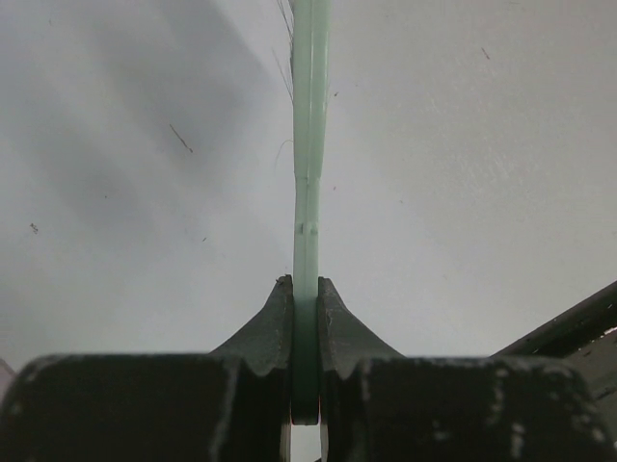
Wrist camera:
### Order the point at (58, 206) and the point at (236, 343) by distance to the camera: which is closest?
[A] the point at (236, 343)
[B] the point at (58, 206)
A

### Need depth of the point at (142, 210) from the camera.
[A] 59.6 centimetres
[B] 29.7 centimetres
[C] 119.6 centimetres
B

### distance camera the point at (522, 69)
[A] 10.0 centimetres
[B] 28.6 centimetres
[C] 5.9 centimetres
[D] 16.9 centimetres
B

### Need depth of the point at (598, 178) from the camera.
[A] 31.1 centimetres
[B] 14.3 centimetres
[C] 6.6 centimetres
[D] 3.0 centimetres
A

### how far away is the point at (465, 278) from the camera in this shot
[A] 56.8 centimetres
[B] 32.6 centimetres
B

### From the point at (465, 278), how far is the point at (142, 210)?
[A] 53.1 centimetres
[B] 14.4 centimetres
[C] 27.7 centimetres
C

### Compute the depth of the point at (115, 105) in camera coordinates.
[A] 27.7 centimetres
[B] 14.4 centimetres
A

